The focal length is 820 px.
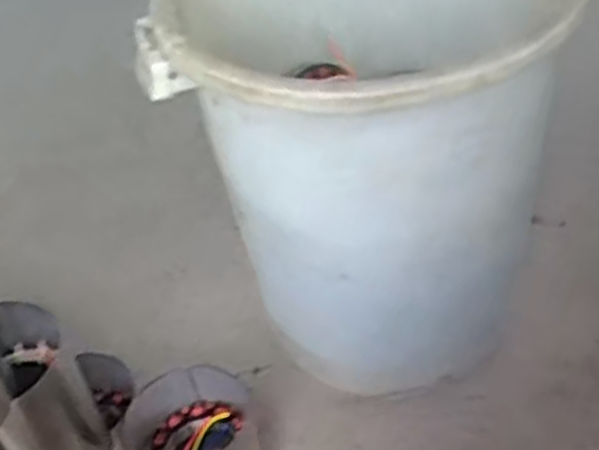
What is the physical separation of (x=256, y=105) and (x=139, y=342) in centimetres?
63.8

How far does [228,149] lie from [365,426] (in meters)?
0.397

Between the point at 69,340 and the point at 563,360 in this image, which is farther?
the point at 69,340

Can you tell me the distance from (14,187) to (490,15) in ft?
2.634

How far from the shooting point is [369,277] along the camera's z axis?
82.0cm

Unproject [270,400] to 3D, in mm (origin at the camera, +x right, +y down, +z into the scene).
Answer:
(-34, 212, 993)

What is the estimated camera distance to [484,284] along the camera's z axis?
902mm

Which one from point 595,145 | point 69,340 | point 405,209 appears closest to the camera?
point 405,209

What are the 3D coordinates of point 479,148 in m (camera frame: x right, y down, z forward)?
(0.162, -0.069, 0.726)

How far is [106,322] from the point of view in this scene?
1216 millimetres

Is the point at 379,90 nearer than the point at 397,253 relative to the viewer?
Yes

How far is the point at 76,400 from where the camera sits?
766 mm

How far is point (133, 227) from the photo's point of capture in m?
1.374

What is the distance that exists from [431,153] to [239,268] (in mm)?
547

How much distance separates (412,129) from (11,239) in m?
0.889

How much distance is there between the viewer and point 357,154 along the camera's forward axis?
68.2cm

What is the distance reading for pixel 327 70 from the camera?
1011 millimetres

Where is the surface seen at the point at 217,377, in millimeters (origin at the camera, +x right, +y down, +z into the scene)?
(-89, 165, 897)

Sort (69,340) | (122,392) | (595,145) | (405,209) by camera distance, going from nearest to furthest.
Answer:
1. (405,209)
2. (122,392)
3. (69,340)
4. (595,145)

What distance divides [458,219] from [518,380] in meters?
0.273

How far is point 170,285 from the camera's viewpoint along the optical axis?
1.189 metres

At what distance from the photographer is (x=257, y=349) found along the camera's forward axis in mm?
1185

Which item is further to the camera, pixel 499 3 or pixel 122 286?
pixel 122 286
